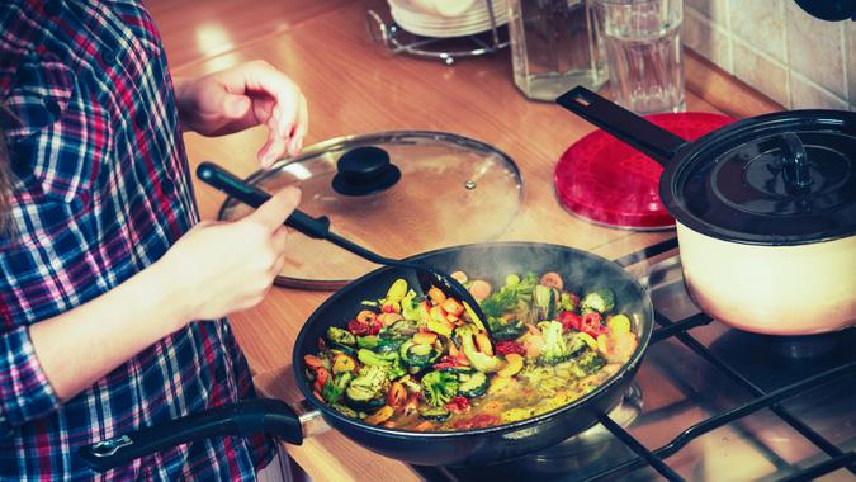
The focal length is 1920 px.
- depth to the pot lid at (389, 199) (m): 1.78
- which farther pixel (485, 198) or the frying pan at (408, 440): pixel (485, 198)
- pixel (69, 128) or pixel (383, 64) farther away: pixel (383, 64)
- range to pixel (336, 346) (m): 1.49
